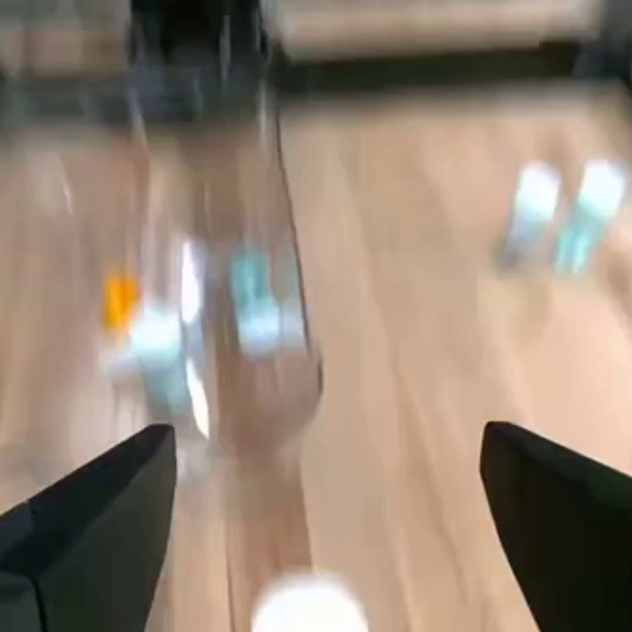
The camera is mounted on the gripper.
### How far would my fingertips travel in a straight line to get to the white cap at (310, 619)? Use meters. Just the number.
0.167

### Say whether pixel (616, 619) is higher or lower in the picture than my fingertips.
lower

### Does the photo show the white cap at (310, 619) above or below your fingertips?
below

